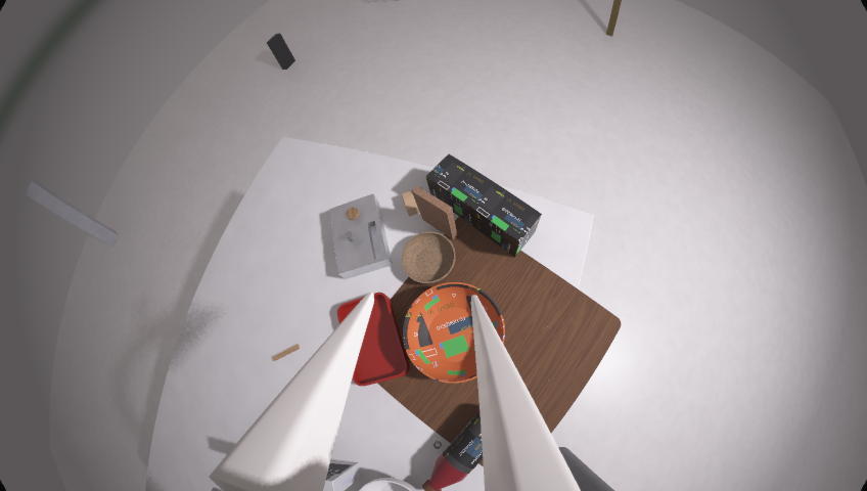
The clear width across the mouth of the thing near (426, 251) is 9.3 cm.
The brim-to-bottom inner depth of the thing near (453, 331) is 4.8 cm.
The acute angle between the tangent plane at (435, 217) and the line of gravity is 0 degrees.
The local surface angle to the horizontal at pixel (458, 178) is 0 degrees.
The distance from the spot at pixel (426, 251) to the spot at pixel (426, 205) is 10.1 cm.
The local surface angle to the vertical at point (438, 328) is 90 degrees.
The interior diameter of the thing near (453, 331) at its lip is 15.6 cm.
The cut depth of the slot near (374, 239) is 1.7 cm.
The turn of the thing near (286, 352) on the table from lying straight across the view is 28 degrees.
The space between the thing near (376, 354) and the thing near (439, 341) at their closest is 2.2 cm.
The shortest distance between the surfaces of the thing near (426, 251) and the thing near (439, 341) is 2.1 cm.
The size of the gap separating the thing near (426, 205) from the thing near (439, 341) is 9.7 cm.
